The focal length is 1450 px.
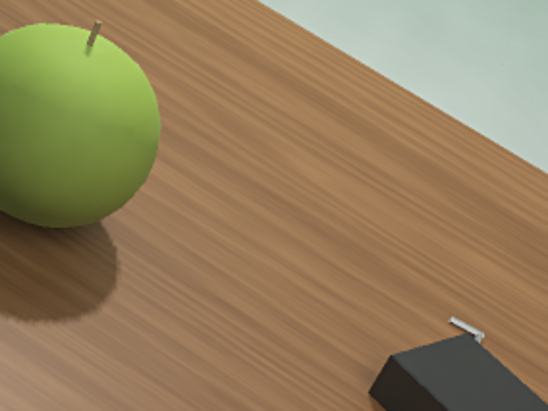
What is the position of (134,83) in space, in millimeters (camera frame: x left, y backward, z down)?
(55, -567, -47)

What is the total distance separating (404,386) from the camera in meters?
0.578

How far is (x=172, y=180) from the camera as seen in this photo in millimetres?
671

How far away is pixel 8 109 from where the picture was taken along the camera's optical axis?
54.5 centimetres

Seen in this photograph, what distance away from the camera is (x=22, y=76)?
1.795 ft

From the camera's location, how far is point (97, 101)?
21.63 inches

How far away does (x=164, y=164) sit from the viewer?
2.234 ft

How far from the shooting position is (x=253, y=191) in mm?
696

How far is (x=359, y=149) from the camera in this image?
0.791m

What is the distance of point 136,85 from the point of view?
0.567 m
